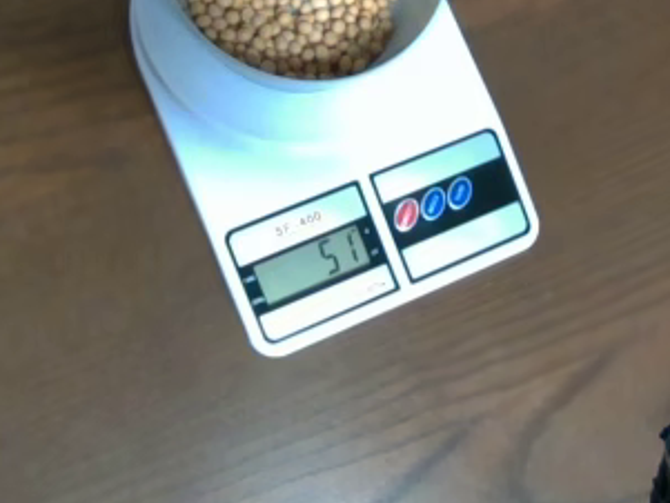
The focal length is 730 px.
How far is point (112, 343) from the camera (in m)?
0.333
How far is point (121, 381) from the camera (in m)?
0.332
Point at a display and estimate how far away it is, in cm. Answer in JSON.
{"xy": [321, 261], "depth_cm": 33.6}
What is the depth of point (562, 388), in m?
0.363
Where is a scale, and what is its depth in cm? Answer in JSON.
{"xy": [355, 183], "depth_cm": 34.0}
